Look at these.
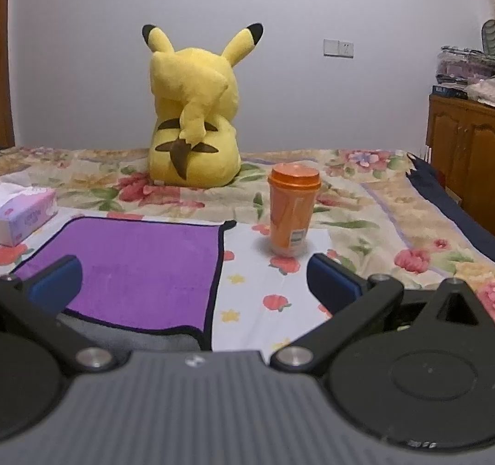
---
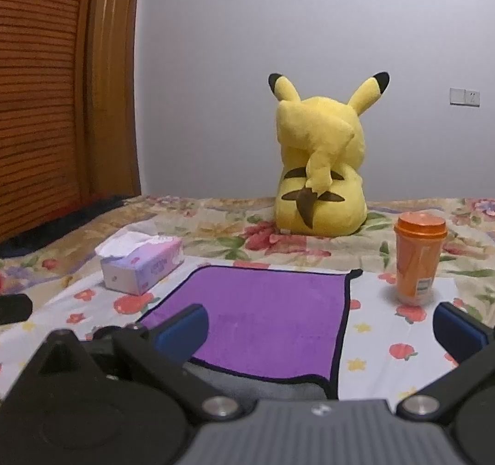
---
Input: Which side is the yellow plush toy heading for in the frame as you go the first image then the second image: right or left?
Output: right
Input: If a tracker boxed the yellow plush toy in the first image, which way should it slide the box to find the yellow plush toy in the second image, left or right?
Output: right
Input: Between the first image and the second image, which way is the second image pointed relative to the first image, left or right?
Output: left
